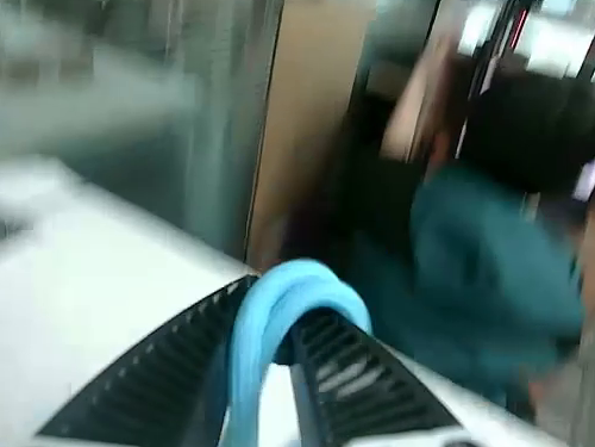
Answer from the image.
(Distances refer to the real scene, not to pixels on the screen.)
From the spot at (574,265) to the spot at (148,199) it is 30.3 inches.
Relative to the camera, the spot at (157,173) sits at a depth of 40.8 inches.
The spot at (456,128) sits 51.5 inches from the camera.
The spot at (124,285) sits 24.1 inches from the camera.
The nearer to the camera, of the spot at (52,326) and the spot at (148,199), is the spot at (52,326).
